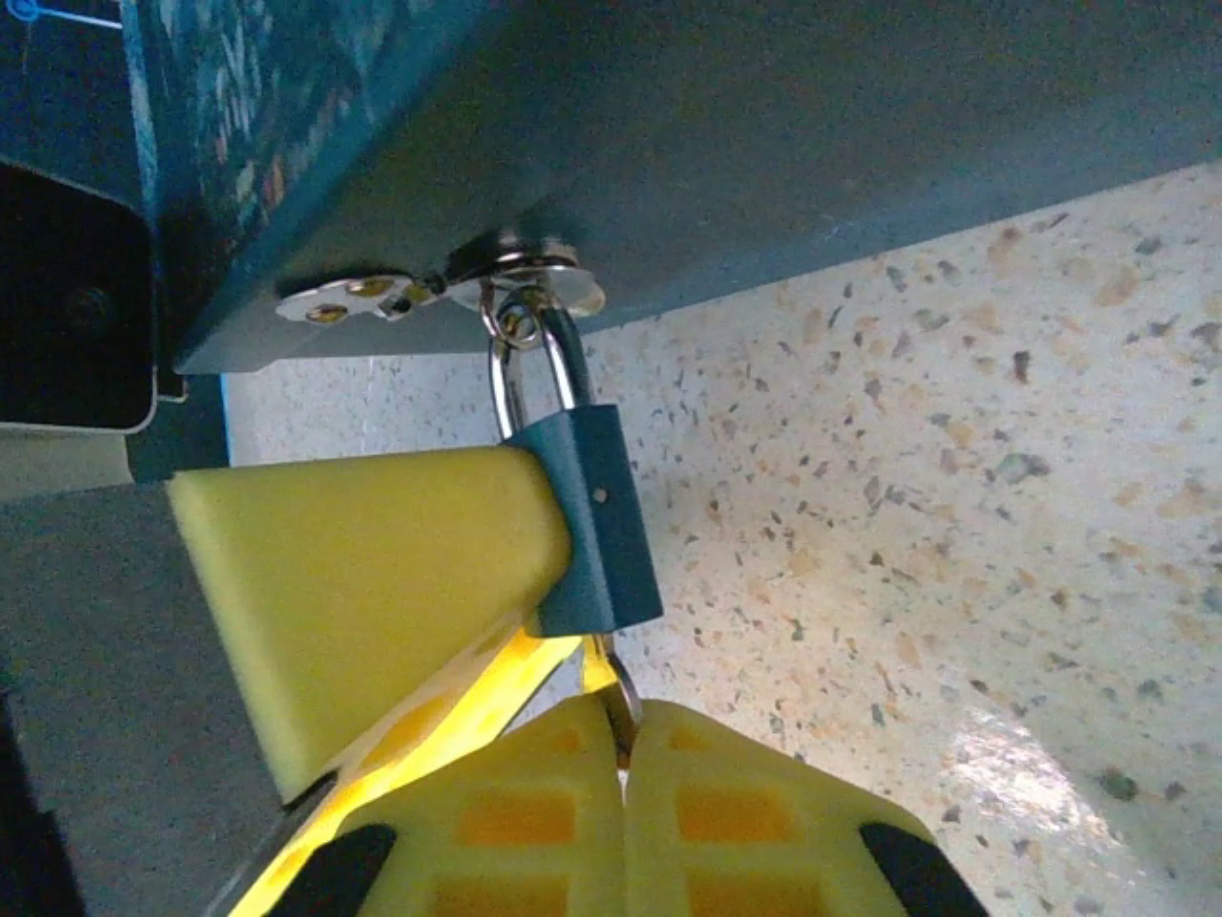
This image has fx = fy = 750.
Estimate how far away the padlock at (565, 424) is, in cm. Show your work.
True span ≈ 4.0 cm
Endpoints: (545, 289), (597, 633)
Apparent span = √((597 - 545)² + (633 - 289)²) = 348 px
Distance from the camera = focal length · true span / apparent span = 750 · 4.0 / 348 = 8.6 cm
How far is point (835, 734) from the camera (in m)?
0.115
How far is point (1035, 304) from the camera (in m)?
0.085
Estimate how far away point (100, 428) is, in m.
0.129
